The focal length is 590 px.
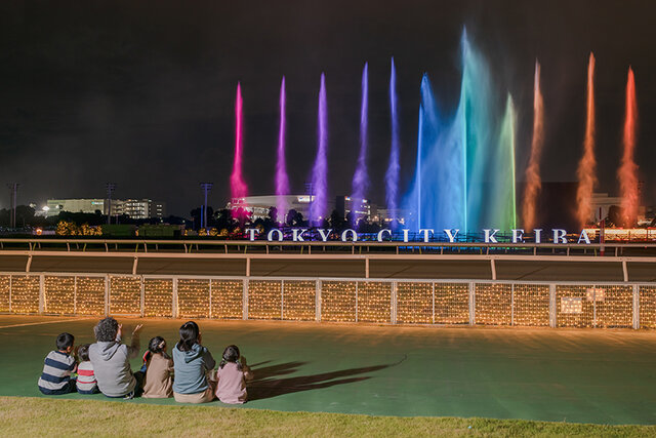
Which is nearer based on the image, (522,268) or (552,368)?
(552,368)

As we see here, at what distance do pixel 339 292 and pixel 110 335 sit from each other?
7.31 m

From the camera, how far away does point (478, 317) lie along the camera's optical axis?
1348 cm

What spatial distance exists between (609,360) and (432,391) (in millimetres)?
3970

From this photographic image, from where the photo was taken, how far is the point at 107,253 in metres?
21.5

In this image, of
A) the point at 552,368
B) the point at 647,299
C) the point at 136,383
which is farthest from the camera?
the point at 647,299

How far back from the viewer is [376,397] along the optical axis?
293 inches

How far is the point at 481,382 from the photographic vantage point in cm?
834

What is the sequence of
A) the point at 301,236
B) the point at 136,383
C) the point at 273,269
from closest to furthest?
the point at 136,383
the point at 273,269
the point at 301,236

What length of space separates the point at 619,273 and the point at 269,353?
21.7 metres

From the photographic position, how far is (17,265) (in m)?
30.8

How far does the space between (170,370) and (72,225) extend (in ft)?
202

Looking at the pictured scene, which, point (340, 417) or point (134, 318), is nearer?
point (340, 417)

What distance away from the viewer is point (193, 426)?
6.22 metres

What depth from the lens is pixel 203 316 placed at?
14438 mm

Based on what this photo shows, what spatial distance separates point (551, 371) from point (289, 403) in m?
4.33

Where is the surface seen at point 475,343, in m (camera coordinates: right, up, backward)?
(2.87, -2.42, -11.46)

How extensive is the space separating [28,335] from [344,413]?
8.13 m

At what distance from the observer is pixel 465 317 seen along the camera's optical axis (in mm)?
13539

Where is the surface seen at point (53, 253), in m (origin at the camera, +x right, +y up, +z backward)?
(-8.61, -1.09, -18.45)

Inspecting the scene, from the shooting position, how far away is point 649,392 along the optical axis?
782 centimetres

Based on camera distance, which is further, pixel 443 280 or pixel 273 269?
pixel 273 269

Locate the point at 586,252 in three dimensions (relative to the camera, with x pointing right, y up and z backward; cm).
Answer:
(1839, -240, -4178)
